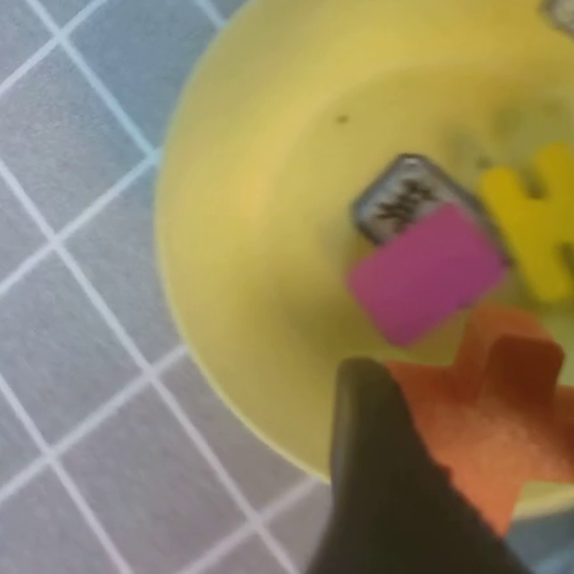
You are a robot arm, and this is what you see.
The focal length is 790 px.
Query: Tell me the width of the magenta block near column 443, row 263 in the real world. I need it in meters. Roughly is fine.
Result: Around 0.02 meters, I'd say.
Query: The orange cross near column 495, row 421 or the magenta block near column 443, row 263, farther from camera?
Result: The magenta block is further.
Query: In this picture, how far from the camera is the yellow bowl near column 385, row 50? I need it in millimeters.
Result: I'd say 208 millimeters.
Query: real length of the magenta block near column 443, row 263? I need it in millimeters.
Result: About 35 millimeters.
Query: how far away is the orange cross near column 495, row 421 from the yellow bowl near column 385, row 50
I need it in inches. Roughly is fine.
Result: My estimate is 5 inches.
